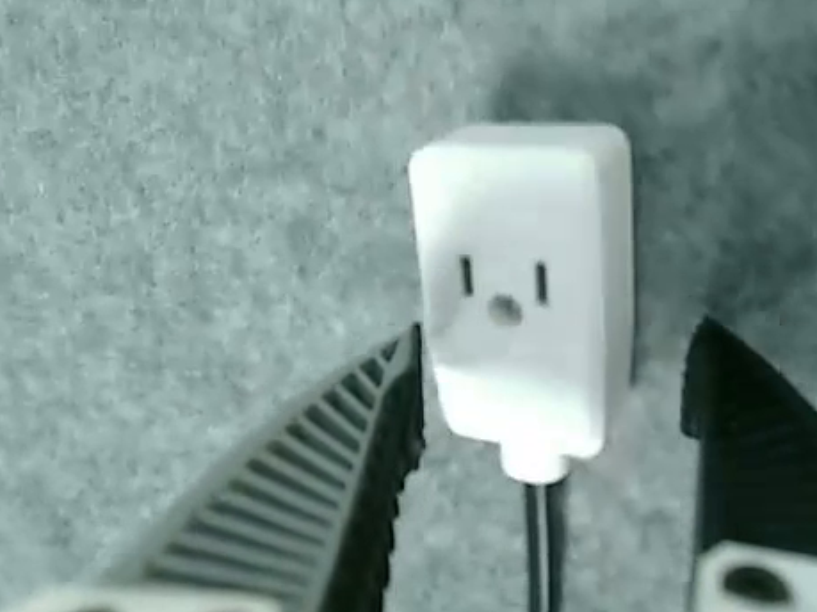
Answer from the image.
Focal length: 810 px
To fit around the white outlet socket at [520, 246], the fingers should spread 1.5 in.
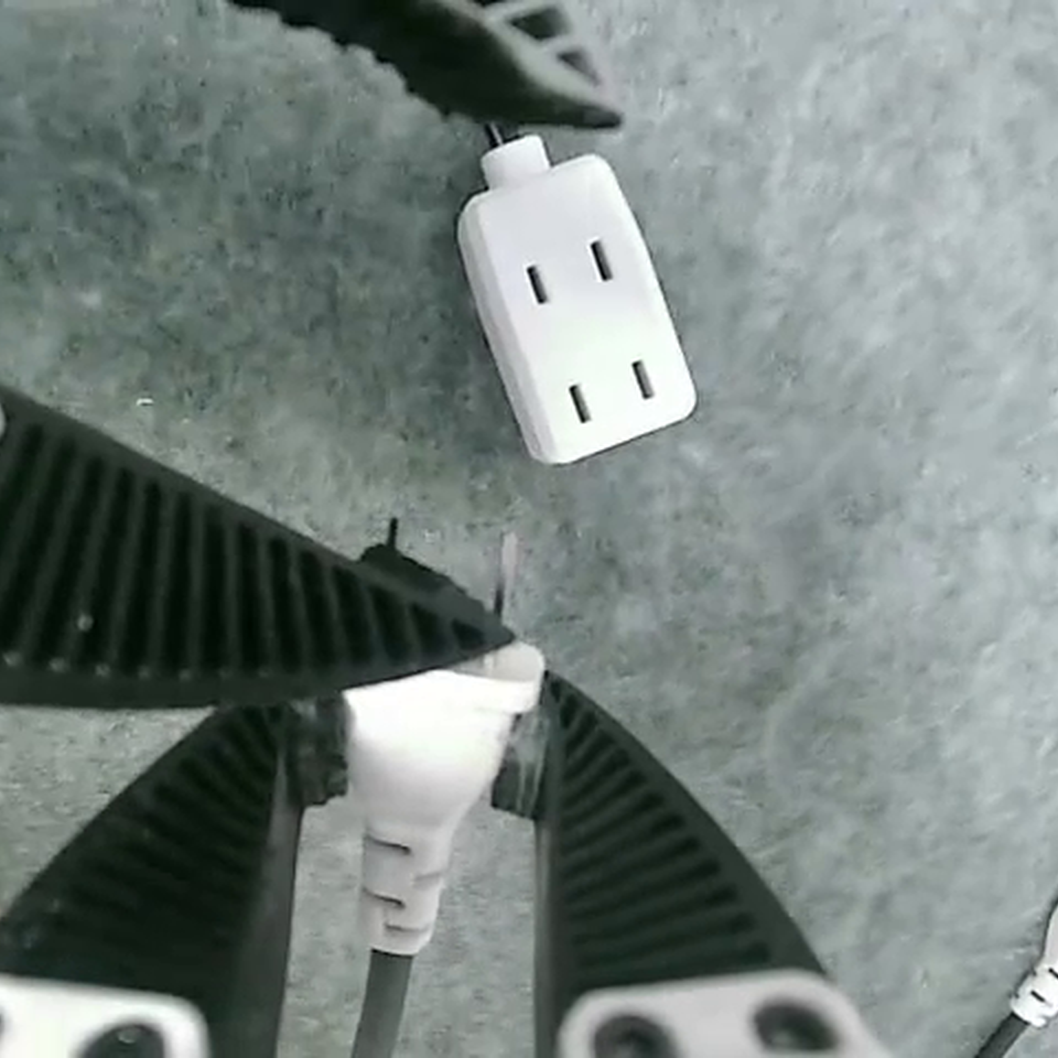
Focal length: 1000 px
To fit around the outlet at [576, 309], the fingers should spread 1.3 in.
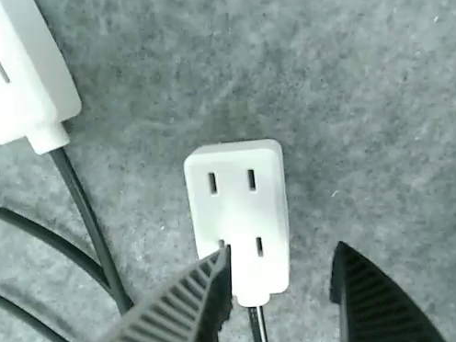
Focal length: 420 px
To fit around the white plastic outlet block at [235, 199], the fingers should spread 1.3 in.
